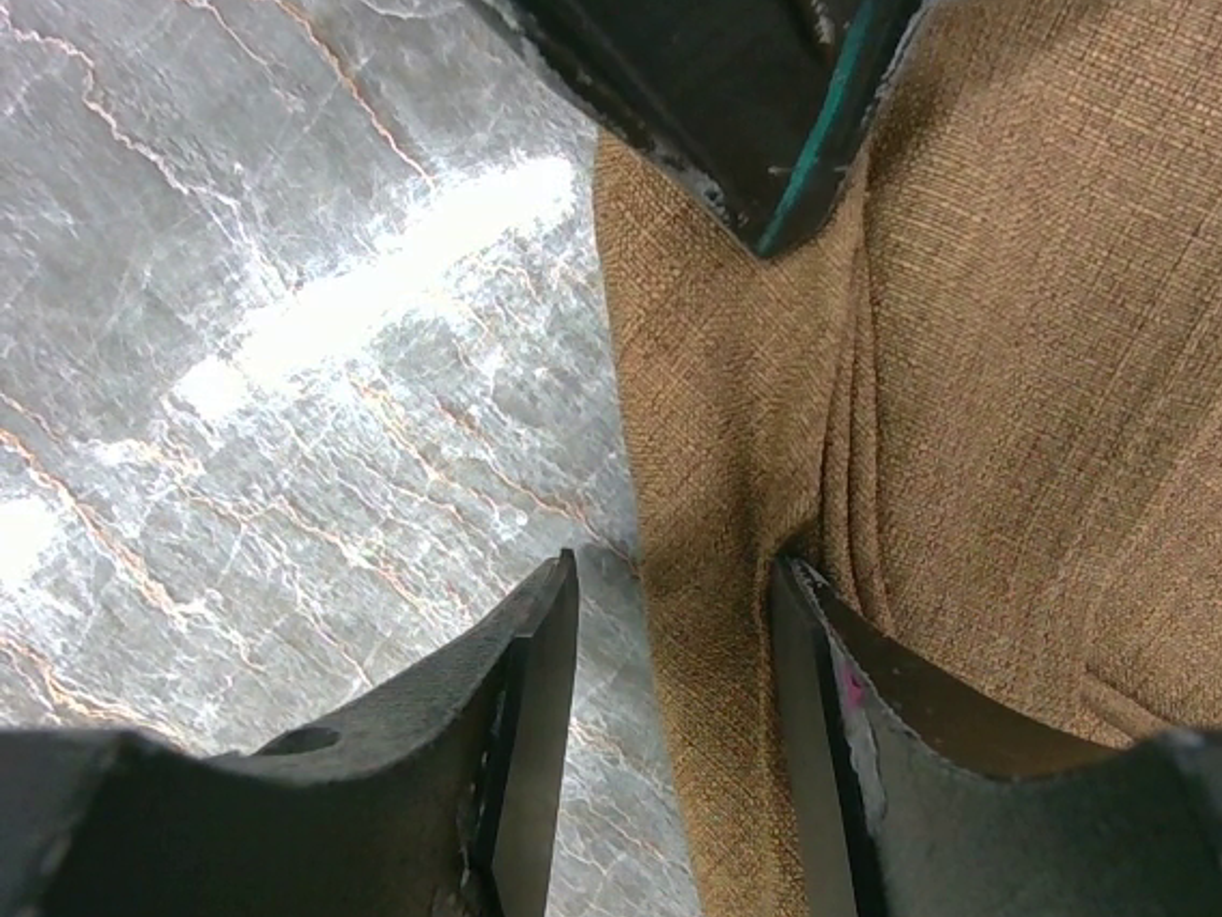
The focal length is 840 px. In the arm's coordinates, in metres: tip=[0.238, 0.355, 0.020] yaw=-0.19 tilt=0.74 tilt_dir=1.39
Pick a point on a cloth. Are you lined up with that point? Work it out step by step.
Cloth: pixel (1055, 397)
Going straight down, the gripper lands at: (673, 580)
Error right in the picture ~ 0.067 m
Error up in the picture ~ 0.033 m
Picture right, in the arm's axes = (cos(yaw), sin(yaw)) = (cos(-0.19), sin(-0.19)) = (0.982, -0.189)
Picture up, in the arm's axes = (-sin(yaw), cos(yaw)) = (0.189, 0.982)
Move = error right * picture right + error up * picture up = 0.067 * (0.982, -0.189) + 0.033 * (0.189, 0.982) = (0.072, 0.020) m
Goal = tip + move = (0.238, 0.355) + (0.072, 0.020) = (0.310, 0.375) m
Distance to move = sqrt(0.072**2 + 0.020**2) = 0.075 m
Lined up (within 0.02 m)? 0.075 >= 0.02, so no
